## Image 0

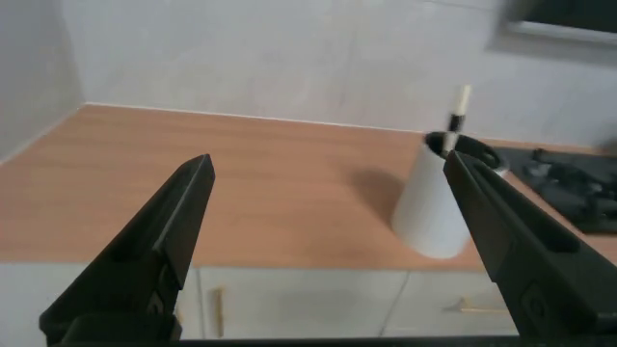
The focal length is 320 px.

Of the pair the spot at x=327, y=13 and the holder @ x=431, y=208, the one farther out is the spot at x=327, y=13.
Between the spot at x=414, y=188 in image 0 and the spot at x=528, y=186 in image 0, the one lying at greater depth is the spot at x=528, y=186 in image 0.
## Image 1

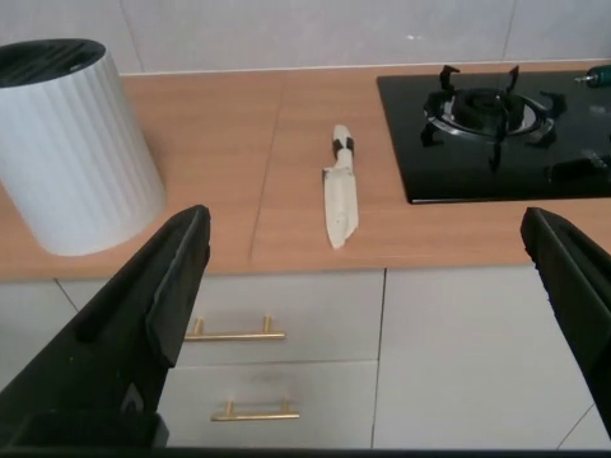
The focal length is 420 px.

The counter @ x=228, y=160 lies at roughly 64 centimetres from the camera.
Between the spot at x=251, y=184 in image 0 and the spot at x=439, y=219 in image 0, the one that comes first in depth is the spot at x=439, y=219 in image 0.
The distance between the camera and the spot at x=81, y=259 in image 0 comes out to 49 centimetres.
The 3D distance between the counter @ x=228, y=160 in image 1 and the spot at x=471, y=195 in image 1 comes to 36 centimetres.
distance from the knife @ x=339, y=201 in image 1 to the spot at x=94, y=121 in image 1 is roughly 28 centimetres
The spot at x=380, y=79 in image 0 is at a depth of 99 centimetres.
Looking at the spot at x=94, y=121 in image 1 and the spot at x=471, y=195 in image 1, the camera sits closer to the spot at x=94, y=121 in image 1.
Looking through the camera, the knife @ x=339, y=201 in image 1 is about 52 centimetres away.
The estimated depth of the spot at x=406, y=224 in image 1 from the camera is 50 centimetres.
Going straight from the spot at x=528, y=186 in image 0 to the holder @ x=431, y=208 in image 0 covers 53 centimetres.
